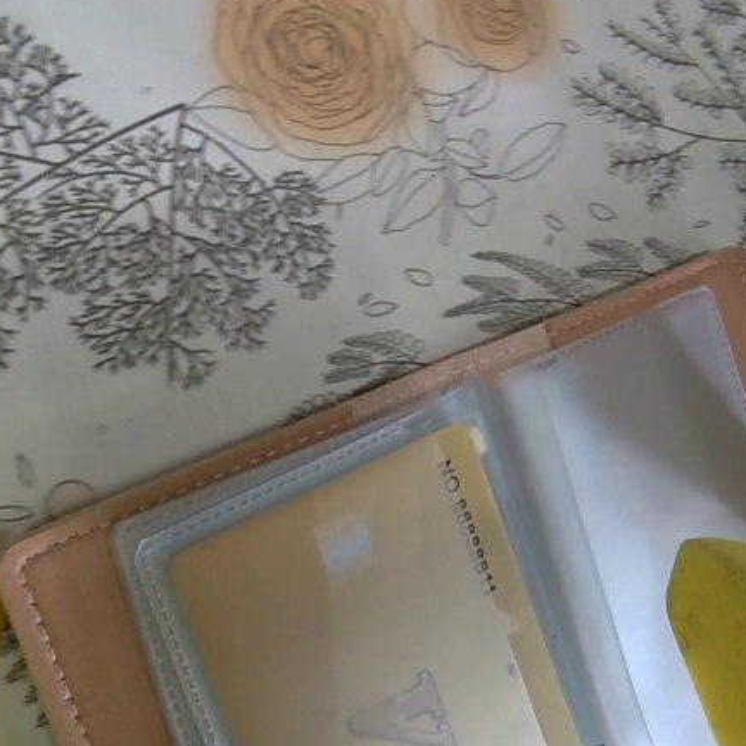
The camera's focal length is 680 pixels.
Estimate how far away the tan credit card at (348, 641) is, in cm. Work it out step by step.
Physical size ≈ 5.4 cm
Edge pixels: (212, 689), (522, 582)
Apparent size = sqrt((522 - 212)^2 + (689 - 582)^2) = 328 px
Distance = focal length * physical size / apparent size = 680 * 5.4 / 328 = 11.2 cm
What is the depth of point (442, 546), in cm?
11.0
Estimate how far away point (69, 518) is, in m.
0.101
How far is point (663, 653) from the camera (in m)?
0.129
